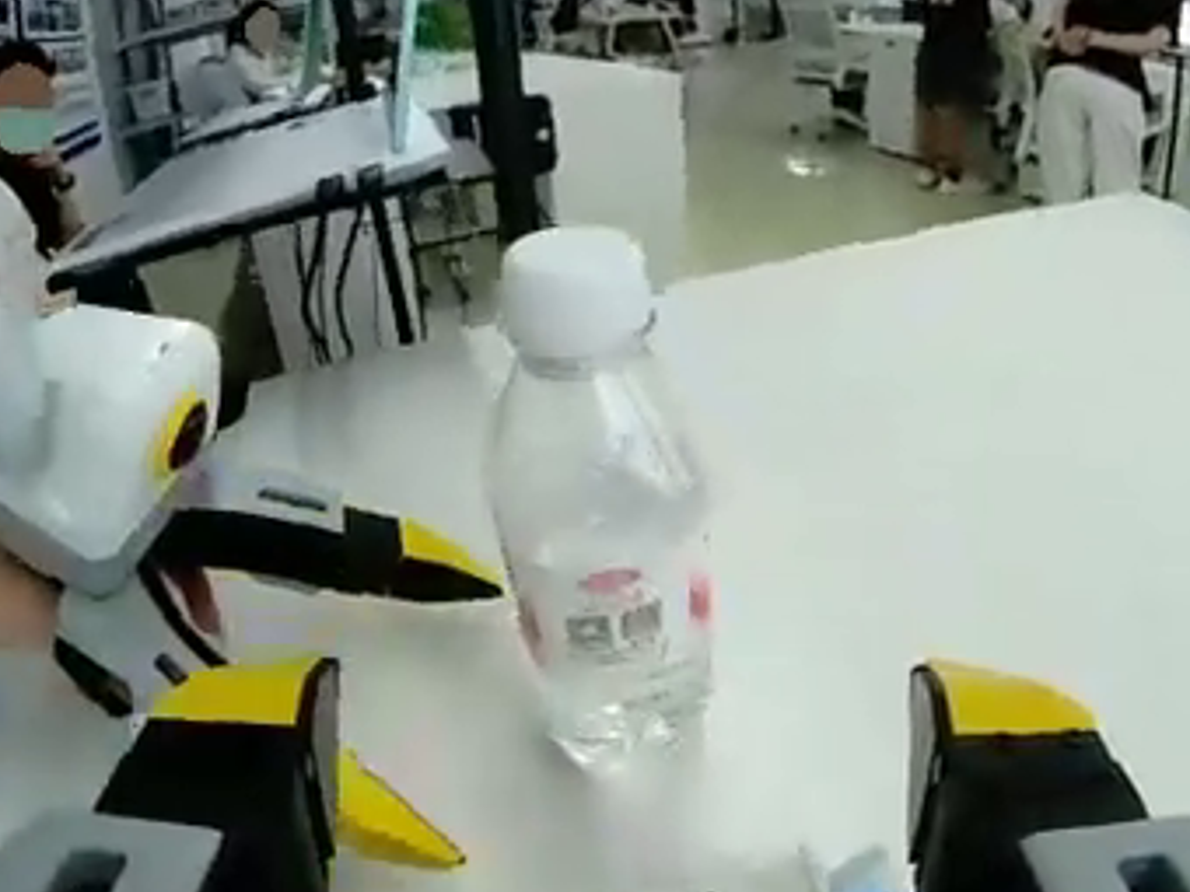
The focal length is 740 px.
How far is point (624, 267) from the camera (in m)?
0.155
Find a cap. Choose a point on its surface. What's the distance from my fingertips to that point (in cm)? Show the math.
Where the fingertips would meet: pixel (676, 649), depth ≈ 12.8 cm
Cap: pixel (575, 285), depth ≈ 15.1 cm
Ahead = object depth - fingertip depth = 15.1 - 12.8 = 2.3 cm
Right of the fingertips ≈ -1.9 cm
Down from the fingertips ≈ -6.8 cm
Distance = sqrt(ahead^2 + right^2 + down^2) = sqrt(2.3^2 + (-1.9)^2 + (-6.8)^2) = 7.4 cm
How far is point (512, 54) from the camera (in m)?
0.527
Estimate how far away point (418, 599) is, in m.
0.260
